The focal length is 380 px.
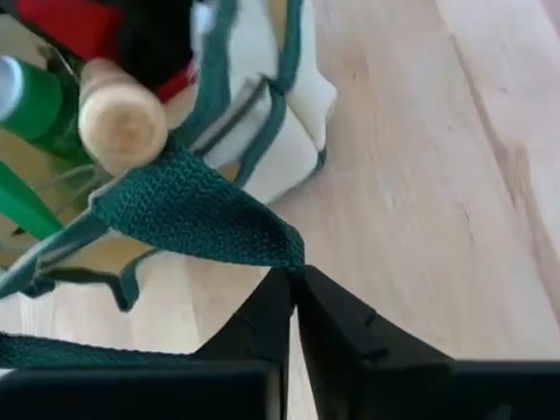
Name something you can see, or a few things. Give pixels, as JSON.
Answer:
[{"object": "wooden tool handle", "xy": [120, 111]}]

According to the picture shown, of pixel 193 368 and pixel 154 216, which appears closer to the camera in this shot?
pixel 193 368

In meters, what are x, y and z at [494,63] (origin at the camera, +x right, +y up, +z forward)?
(0.115, 0.079, 0.213)

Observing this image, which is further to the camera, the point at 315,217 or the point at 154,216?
the point at 315,217

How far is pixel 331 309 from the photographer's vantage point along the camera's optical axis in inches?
3.05

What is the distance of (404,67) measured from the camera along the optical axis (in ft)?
0.74

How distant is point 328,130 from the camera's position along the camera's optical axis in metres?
0.23

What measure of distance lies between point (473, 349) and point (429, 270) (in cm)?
4.2

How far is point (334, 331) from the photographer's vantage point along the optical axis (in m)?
0.07

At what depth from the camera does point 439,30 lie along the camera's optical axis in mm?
223

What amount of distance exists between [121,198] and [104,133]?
0.058 feet

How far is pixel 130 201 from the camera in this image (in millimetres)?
100

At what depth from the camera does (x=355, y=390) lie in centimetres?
6.1

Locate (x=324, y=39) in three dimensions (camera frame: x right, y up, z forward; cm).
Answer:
(2.8, 10.7, 24.0)

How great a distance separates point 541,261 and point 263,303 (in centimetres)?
17.2

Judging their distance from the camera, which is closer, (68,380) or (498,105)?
(68,380)

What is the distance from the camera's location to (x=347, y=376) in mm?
65

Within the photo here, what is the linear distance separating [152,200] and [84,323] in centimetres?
19.3
